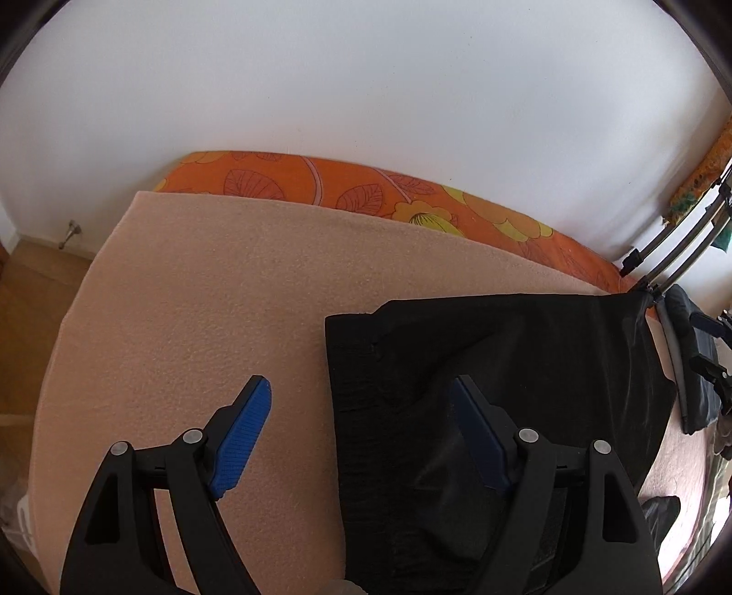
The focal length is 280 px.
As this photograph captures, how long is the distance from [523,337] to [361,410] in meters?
0.13

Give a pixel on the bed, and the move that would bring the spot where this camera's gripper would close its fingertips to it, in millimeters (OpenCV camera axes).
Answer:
(192, 311), offset (-115, -28, 38)

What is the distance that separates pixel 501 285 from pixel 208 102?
0.36 meters

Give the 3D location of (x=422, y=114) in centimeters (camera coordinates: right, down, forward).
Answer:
(6.0, -18.4, 22.7)

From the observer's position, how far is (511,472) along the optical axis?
5.8 cm

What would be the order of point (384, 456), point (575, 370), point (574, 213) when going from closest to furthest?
point (384, 456), point (575, 370), point (574, 213)

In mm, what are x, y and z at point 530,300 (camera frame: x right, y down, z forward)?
(144, -1, 208)

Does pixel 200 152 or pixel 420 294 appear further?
pixel 200 152

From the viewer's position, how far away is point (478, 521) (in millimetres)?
112

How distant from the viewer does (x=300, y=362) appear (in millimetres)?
165

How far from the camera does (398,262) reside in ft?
0.71

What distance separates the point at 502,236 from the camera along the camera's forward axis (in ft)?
0.87

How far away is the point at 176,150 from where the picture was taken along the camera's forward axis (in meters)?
0.28

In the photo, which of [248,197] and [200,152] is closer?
[248,197]

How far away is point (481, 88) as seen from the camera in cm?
18.7

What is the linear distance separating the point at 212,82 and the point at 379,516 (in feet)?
1.29

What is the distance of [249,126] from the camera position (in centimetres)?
25.4

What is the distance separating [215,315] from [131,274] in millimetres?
96
